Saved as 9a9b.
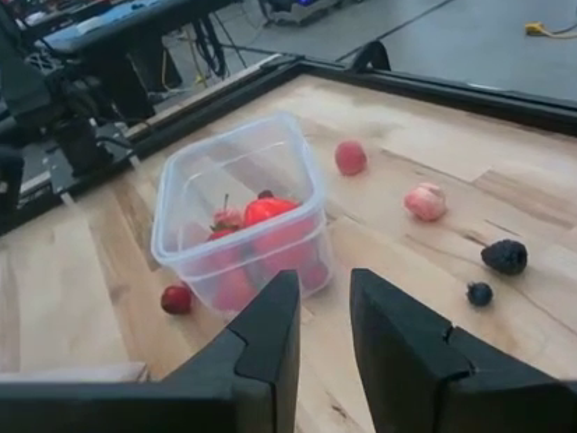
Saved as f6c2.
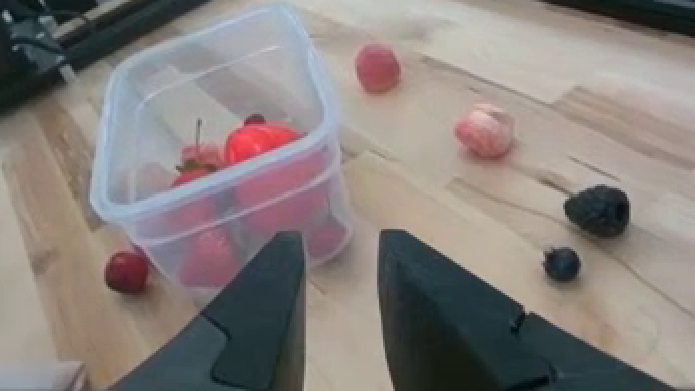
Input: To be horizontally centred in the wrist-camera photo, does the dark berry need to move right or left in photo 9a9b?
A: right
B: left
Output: B
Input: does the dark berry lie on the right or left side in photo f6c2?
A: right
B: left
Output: A
